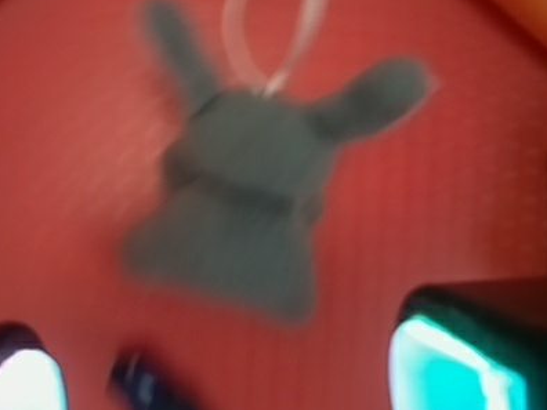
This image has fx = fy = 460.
(1) The point at [18, 20] is how far from the camera?
1: 9.5 inches
2: 5.1 inches
3: 17.9 inches
Solution: 2
(2) Estimate the distance between the camera and the point at [408, 250].
1: 6.2 inches
2: 1.6 inches
3: 3.1 inches
Solution: 1
(3) Determine whether the point at [322, 90] is positioned at a distance of less than 9.3 inches from the camera.
1: Yes
2: No
Solution: 1
(4) What is the Euclidean distance between the point at [239, 238] and the point at [322, 90]?
1: 2.3 inches
2: 4.4 inches
3: 1.2 inches
Solution: 1
(5) Give the depth of the point at [239, 238] relative to the camera.
1: 7.9 inches
2: 13.1 inches
3: 4.8 inches
4: 2.9 inches
Solution: 3
(6) How far into the scene is the point at [482, 246], counting from the camera?
1: 6.3 inches
2: 3.9 inches
3: 2.3 inches
Solution: 1
